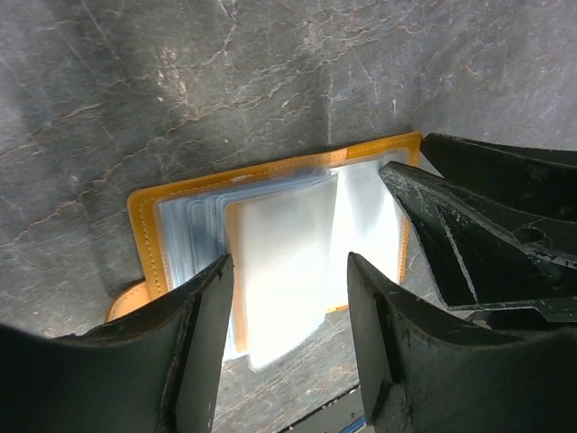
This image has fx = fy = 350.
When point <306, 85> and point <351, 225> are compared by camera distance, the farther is point <351, 225>.
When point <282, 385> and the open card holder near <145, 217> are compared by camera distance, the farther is point <282, 385>.
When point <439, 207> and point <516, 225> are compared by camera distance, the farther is point <439, 207>.
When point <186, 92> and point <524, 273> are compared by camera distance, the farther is point <524, 273>.
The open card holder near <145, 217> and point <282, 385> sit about one hundred sixty-six millimetres from each other.
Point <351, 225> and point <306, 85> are eighty-five millimetres apart.
